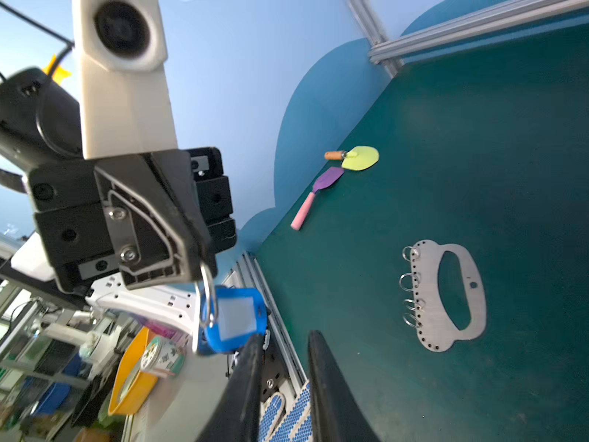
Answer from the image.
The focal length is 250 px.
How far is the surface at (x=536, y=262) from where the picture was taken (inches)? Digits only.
12
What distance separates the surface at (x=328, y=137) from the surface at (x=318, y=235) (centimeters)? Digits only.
33
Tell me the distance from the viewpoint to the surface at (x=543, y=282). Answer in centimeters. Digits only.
29
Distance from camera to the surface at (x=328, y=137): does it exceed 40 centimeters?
yes
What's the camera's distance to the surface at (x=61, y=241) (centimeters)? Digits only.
11
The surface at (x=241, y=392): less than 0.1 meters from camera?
yes
